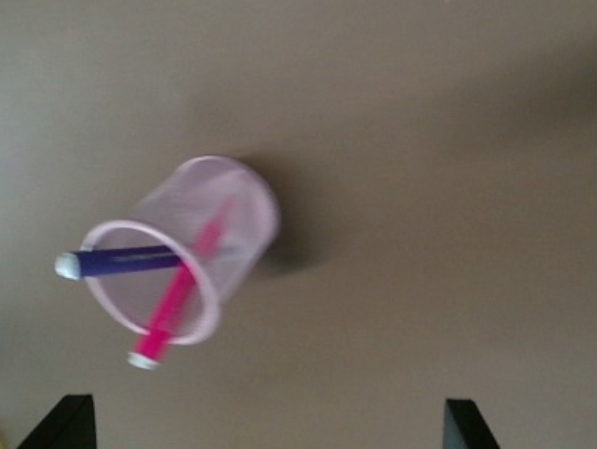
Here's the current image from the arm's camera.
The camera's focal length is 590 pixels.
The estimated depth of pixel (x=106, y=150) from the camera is forty-four centimetres.
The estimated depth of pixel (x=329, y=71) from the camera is thirty-four centimetres.
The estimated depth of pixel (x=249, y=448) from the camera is fifty-seven centimetres.
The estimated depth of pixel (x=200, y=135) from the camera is thirty-nine centimetres.
